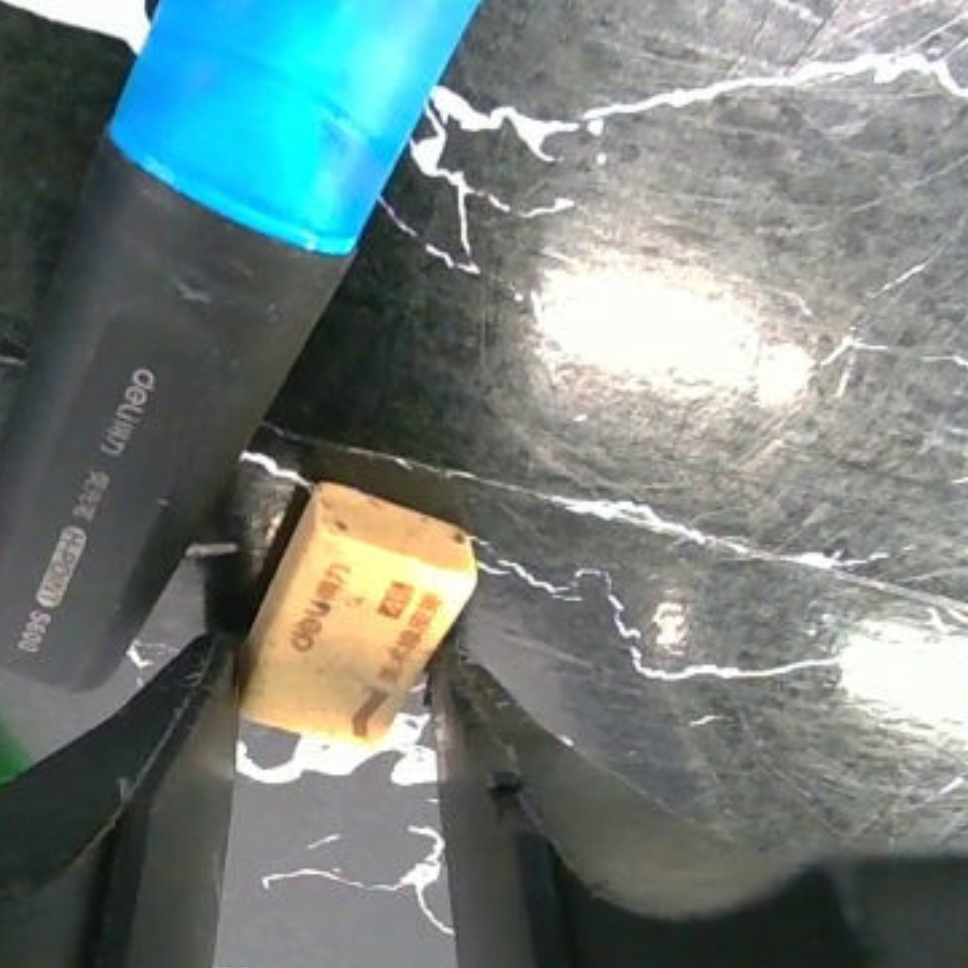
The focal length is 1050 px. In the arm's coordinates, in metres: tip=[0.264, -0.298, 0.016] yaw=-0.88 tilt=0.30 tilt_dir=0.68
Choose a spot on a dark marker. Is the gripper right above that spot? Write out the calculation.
Dark marker: pixel (317, 4)
Going straight down, the gripper lands at: (341, 660)
Offset right in the picture ≈ -0.002 m
Offset up in the picture ≈ 0.086 m
Picture right, in the arm's axes = (cos(yaw), sin(yaw)) = (cos(-0.88), sin(-0.88)) = (0.637, -0.771)
Picture up, in the arm's axes = (-sin(yaw), cos(yaw)) = (0.771, 0.637)
Move = offset right * picture right + offset up * picture up = -0.002 * (0.637, -0.771) + 0.086 * (0.771, 0.637) = (0.065, 0.056) m
Goal = tip + move = (0.264, -0.298) + (0.065, 0.056) = (0.329, -0.242) m
Distance to move = sqrt(0.065^2 + 0.056^2) = 0.086 m
Lined up (within 0.02 m)? 0.086 >= 0.02, so no
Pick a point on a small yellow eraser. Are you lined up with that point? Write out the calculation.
Small yellow eraser: pixel (366, 596)
Going straight down, the gripper lands at: (341, 660)
Offset right in the picture ≈ 0.004 m
Offset up in the picture ≈ 0.017 m
Picture right, in the arm's axes = (cos(yaw), sin(yaw)) = (cos(-0.88), sin(-0.88)) = (0.637, -0.771)
Picture up, in the arm's axes = (-sin(yaw), cos(yaw)) = (0.771, 0.637)
Move = offset right * picture right + offset up * picture up = 0.004 * (0.637, -0.771) + 0.017 * (0.771, 0.637) = (0.016, 0.008) m
Goal = tip + move = (0.264, -0.298) + (0.016, 0.008) = (0.280, -0.290) m
Distance to move = sqrt(0.016^2 + 0.008^2) = 0.018 m
Lined up (within 0.02 m)? 0.018 < 0.02, so yes
